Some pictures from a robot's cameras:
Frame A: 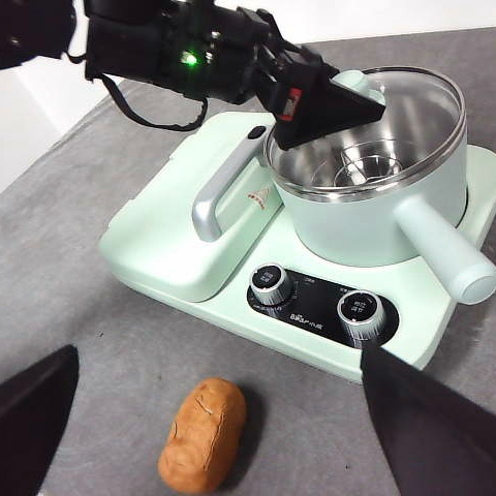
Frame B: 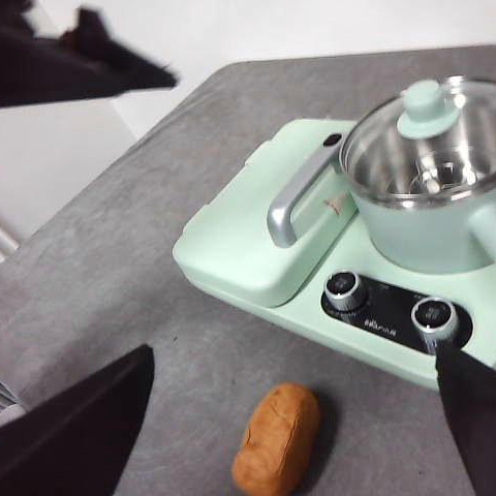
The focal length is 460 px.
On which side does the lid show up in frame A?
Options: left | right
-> right
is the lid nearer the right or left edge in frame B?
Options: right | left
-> right
